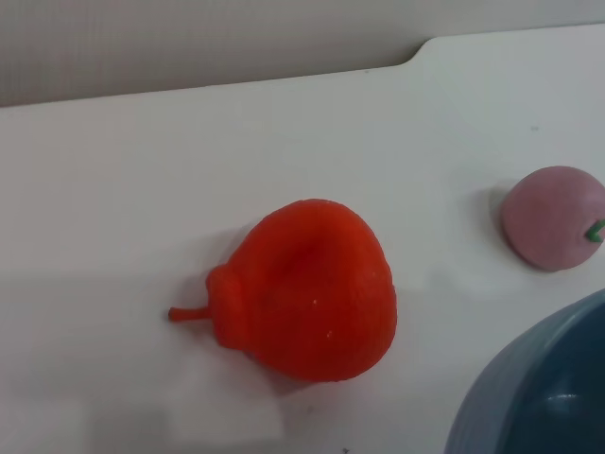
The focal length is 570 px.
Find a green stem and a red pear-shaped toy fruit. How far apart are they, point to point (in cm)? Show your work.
Green stem: at (594, 233), depth ≈ 35.1 cm
Red pear-shaped toy fruit: at (307, 288), depth ≈ 23.9 cm
Offset in the image plane ≈ 17.6 cm
Depth offset = 35.1 - 23.9 = 11.2 cm
Total distance = √(offset in the image plane² + depth offset²) = √(17.6² + 11.2²) = 20.9 cm
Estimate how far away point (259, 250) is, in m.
0.255
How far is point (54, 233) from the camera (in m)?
0.276
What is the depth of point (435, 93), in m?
0.429
